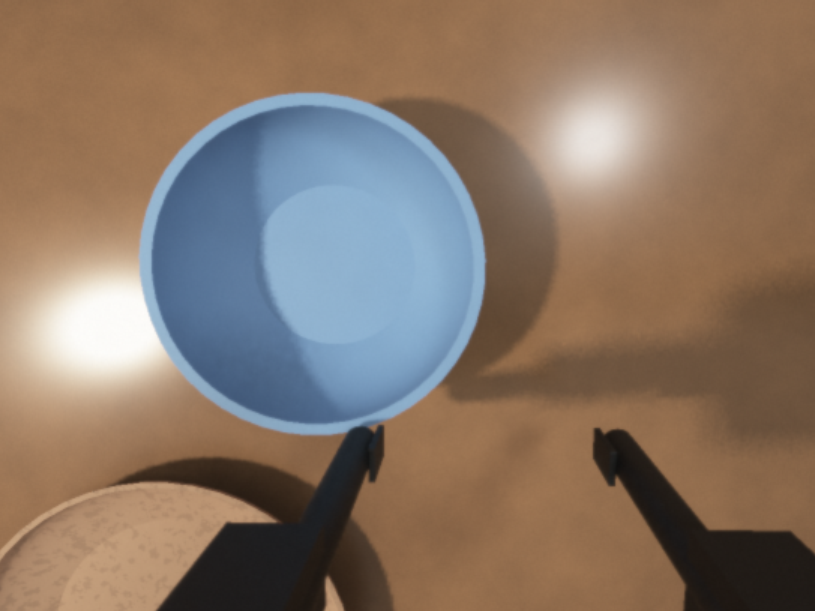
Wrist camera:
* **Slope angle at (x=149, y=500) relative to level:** 30 degrees
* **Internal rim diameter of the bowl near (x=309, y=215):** 11 centimetres
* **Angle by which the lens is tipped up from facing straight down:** 7 degrees
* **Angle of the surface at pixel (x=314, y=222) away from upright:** 90 degrees
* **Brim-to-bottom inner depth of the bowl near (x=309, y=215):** 3 centimetres
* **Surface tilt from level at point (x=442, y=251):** 45 degrees
